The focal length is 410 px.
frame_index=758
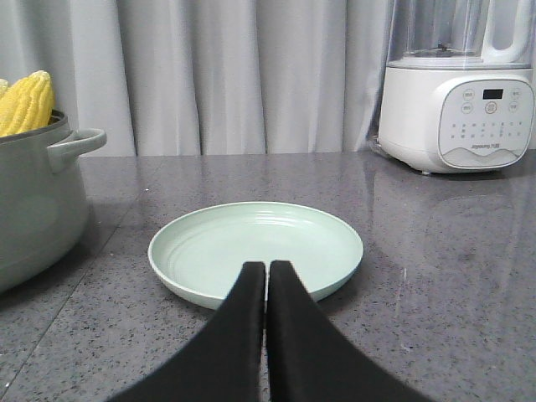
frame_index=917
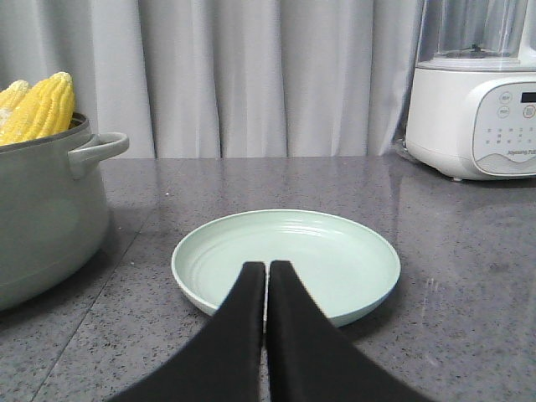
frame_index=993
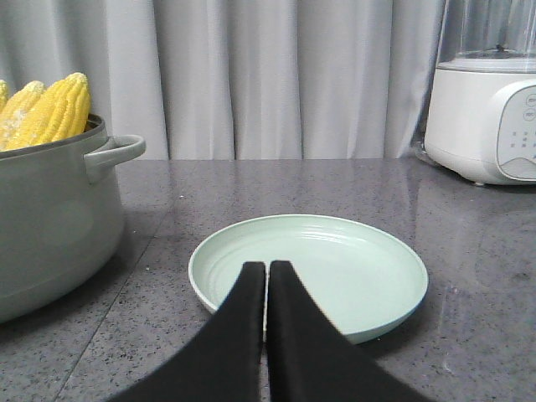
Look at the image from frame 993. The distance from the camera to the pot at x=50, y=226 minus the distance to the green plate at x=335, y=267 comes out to -8.2 centimeters.
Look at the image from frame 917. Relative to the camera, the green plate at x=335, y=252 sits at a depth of 41.0 centimeters.
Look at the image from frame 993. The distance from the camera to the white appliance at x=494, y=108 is 56.2 centimeters.
